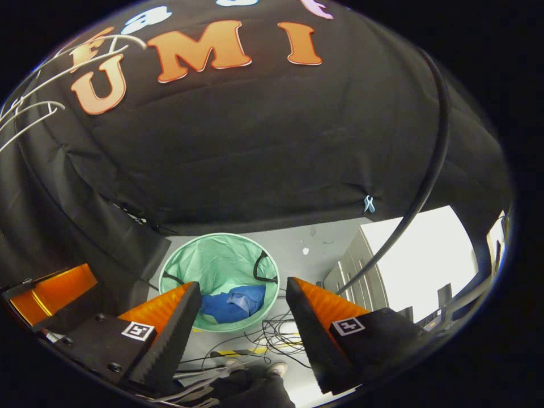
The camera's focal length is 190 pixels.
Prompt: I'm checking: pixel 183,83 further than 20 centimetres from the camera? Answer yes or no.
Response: Yes.

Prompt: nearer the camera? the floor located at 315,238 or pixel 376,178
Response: Pixel 376,178.

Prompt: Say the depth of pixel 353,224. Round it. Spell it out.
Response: One hundred twenty-five centimetres.

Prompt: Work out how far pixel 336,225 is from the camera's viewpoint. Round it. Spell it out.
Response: One hundred twenty-seven centimetres.

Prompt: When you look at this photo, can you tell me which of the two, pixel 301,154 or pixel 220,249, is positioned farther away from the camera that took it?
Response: Pixel 301,154.

